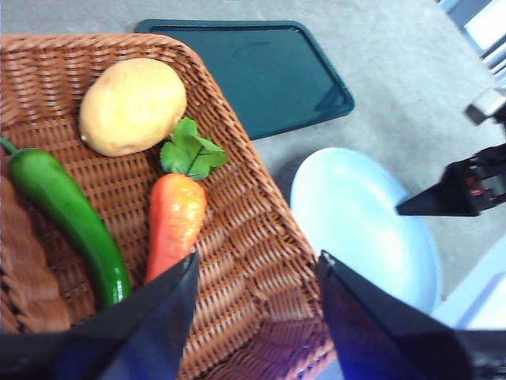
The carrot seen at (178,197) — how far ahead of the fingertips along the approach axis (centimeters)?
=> 13.2 centimeters
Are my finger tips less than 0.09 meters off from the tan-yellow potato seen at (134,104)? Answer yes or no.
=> No
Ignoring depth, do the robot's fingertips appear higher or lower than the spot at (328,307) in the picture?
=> Higher
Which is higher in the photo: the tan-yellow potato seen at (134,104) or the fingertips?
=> The tan-yellow potato seen at (134,104)
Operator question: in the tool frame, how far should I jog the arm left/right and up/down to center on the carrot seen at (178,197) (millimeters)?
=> Left 60 millimeters, down 26 millimeters
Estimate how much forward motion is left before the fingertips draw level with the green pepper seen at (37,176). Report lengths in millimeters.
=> 109 millimeters
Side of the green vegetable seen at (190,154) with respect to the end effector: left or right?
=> Left
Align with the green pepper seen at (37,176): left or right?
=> Left
